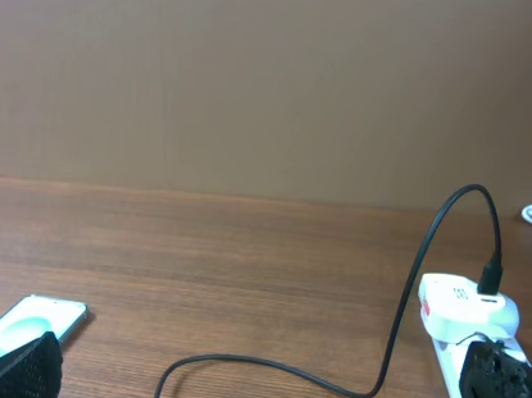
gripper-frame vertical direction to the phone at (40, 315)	down
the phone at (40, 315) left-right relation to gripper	left
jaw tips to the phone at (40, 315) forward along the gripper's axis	0.225 meters
